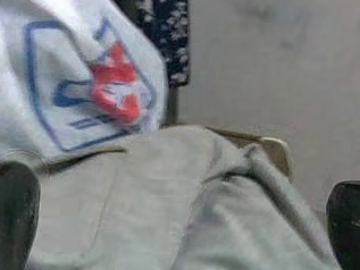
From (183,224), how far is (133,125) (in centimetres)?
12.3

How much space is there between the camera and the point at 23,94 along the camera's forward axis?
0.989ft

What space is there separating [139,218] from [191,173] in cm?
6.8

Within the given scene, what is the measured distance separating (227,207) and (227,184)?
0.023m

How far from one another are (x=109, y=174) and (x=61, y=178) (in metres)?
0.031

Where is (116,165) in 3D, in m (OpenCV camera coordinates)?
(-0.041, 0.020, 0.297)

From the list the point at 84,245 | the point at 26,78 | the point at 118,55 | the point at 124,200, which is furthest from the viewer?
the point at 118,55

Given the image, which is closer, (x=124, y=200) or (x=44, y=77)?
(x=124, y=200)

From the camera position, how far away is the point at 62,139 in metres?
0.326

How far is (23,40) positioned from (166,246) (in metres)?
0.167

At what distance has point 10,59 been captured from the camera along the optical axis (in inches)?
11.82

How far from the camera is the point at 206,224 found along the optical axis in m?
0.307

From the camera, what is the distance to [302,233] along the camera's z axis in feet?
1.122

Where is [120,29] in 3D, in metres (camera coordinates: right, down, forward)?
(-0.055, -0.098, 0.434)

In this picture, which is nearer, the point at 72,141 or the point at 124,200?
the point at 124,200

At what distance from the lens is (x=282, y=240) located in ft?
1.037

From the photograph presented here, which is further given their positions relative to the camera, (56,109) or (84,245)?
(56,109)

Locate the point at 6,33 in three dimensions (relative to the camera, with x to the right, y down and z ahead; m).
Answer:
(-0.114, -0.066, 0.302)

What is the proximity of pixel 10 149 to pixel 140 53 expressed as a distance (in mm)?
206

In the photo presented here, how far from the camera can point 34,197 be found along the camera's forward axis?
10.0 cm

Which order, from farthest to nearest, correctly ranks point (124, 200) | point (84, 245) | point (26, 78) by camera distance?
point (26, 78) > point (124, 200) > point (84, 245)

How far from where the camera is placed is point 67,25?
0.325 meters

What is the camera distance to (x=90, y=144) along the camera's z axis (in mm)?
342
